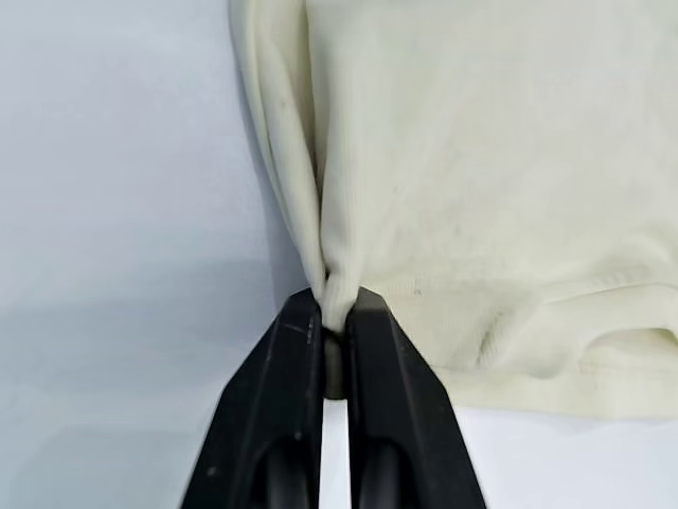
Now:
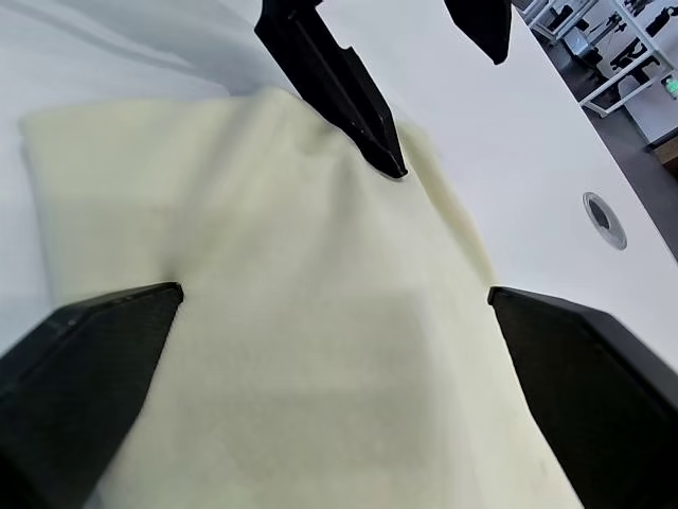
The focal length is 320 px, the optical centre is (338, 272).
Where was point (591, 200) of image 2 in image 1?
out of view
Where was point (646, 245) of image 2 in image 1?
out of view
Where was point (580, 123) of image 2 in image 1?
out of view
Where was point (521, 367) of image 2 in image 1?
on the gripper
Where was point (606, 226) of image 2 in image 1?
out of view
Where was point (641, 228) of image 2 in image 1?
out of view
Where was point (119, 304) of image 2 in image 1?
on the gripper
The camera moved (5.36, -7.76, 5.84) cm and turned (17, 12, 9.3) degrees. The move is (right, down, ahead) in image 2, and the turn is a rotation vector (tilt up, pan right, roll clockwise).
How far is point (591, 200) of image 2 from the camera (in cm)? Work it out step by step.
Match in image 1: out of view, so can't triangulate
Estimated depth ≈ 30.4 cm
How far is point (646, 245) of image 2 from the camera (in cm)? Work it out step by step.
Match in image 1: out of view, so can't triangulate
Estimated depth ≈ 32.0 cm
